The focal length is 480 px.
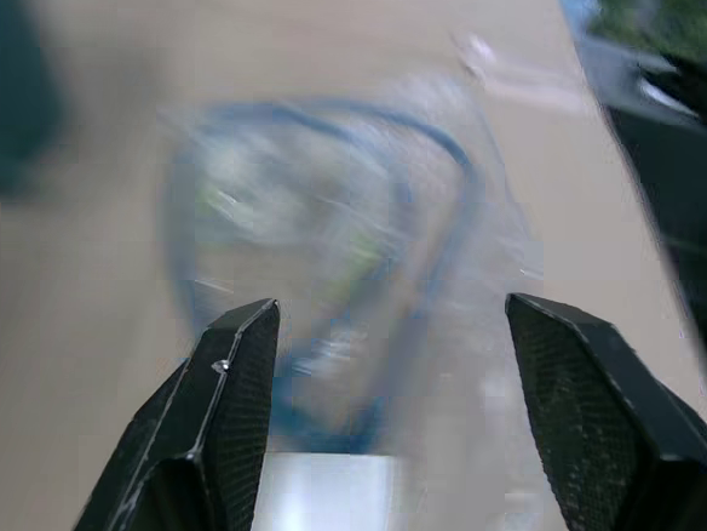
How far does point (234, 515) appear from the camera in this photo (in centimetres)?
6.8

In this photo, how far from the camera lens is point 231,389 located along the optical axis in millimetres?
69

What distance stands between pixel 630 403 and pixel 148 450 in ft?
0.20

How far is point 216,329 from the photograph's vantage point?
0.254 feet

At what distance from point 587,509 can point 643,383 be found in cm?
2.1

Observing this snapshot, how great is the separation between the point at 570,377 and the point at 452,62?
0.25 meters

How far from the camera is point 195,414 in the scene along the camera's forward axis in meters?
0.06

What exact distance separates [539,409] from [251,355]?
0.168 feet

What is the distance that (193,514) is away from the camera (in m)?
0.06

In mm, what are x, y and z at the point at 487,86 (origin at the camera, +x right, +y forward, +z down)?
(77, 274, -103)

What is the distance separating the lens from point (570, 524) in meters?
0.07

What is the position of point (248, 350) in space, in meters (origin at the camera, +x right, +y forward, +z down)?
(-0.017, 0.078, 0.014)

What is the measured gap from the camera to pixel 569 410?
2.92 inches

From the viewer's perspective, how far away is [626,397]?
0.06 meters

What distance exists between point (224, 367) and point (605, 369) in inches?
2.09

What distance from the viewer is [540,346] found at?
0.09 metres

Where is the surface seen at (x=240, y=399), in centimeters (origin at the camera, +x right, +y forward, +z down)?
(-1.7, 7.2, 2.0)
